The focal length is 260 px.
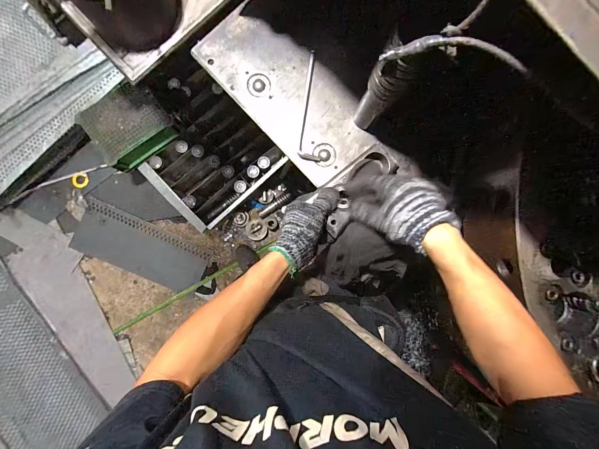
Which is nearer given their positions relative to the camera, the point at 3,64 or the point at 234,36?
the point at 234,36

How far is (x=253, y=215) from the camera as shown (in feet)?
4.487

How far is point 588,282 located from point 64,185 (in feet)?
6.370

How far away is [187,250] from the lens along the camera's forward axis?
139.3cm

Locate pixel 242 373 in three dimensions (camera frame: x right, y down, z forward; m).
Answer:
(-0.059, 0.156, 0.271)

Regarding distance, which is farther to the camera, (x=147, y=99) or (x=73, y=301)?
(x=73, y=301)

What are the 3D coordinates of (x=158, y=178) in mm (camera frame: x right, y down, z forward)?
(-644, -213, 1184)

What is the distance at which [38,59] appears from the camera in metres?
1.139

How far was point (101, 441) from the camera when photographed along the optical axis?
208 millimetres

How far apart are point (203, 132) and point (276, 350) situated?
1123 mm

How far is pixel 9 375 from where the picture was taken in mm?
1325

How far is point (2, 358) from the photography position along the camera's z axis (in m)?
1.338

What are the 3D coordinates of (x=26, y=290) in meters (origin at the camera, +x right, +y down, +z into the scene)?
(-1.376, 0.335, 1.306)

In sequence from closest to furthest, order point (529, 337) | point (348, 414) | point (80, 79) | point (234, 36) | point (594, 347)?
point (348, 414) < point (529, 337) < point (594, 347) < point (234, 36) < point (80, 79)

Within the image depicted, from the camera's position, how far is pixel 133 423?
227mm

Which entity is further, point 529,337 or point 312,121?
point 312,121

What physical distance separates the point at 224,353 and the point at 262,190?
1056mm

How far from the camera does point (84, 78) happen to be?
1159 mm

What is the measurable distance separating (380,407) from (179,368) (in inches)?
8.76

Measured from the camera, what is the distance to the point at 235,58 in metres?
0.467

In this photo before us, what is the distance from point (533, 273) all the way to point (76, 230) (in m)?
1.772

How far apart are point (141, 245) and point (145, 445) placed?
1.415 m

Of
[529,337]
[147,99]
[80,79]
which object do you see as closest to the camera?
[529,337]
